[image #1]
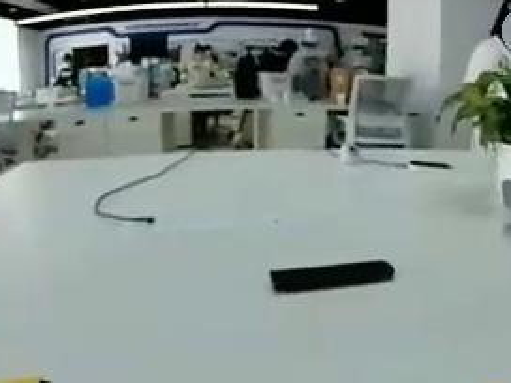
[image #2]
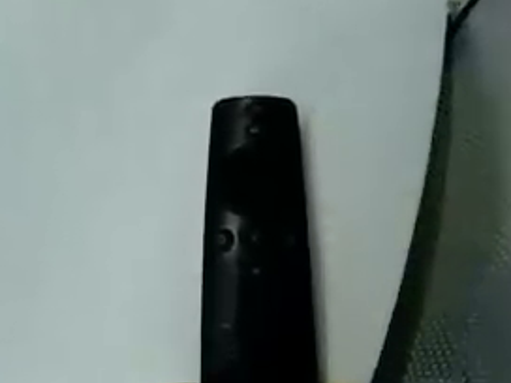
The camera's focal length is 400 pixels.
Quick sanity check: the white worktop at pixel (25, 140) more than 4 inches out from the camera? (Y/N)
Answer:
Y
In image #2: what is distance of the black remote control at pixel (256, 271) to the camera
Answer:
4.7 inches, roughly.
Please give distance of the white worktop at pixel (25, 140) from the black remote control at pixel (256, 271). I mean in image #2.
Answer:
Around 6.0 inches.
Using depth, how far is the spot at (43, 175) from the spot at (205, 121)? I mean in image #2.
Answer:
I'd say 3.4 inches.
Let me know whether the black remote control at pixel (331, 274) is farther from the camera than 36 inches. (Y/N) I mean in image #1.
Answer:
N
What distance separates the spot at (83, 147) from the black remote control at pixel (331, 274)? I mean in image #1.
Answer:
Approximately 106.9 inches.
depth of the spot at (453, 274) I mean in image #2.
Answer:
5.8 inches.
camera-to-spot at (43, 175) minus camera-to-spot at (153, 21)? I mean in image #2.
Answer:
About -2.0 inches.
